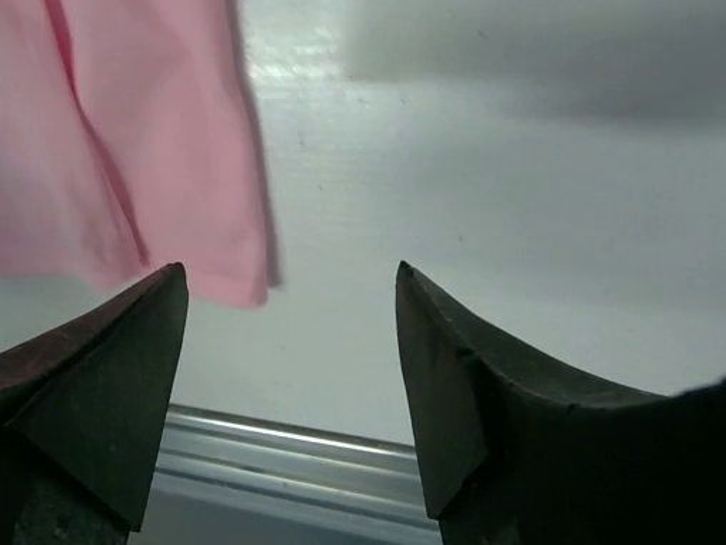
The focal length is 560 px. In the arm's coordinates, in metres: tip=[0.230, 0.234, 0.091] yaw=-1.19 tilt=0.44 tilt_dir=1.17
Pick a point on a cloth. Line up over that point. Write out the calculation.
Cloth: at (35, 13)
Where the gripper would land: (365, 147)
Gap right in the image: about -0.139 m
Gap up in the image: about 0.041 m
Image right, in the arm's axes = (cos(yaw), sin(yaw)) = (cos(-1.19), sin(-1.19)) = (0.372, -0.928)
Image up, in the arm's axes = (-sin(yaw), cos(yaw)) = (0.928, 0.372)
Move = gap right * image right + gap up * image up = -0.139 * (0.372, -0.928) + 0.041 * (0.928, 0.372) = (-0.014, 0.144) m
Goal = tip + move = (0.230, 0.234) + (-0.014, 0.144) = (0.216, 0.378) m
Distance to move = sqrt((-0.014)^2 + 0.144^2) = 0.145 m
Lined up before the move (within 0.02 m)? 0.145 >= 0.02, so no
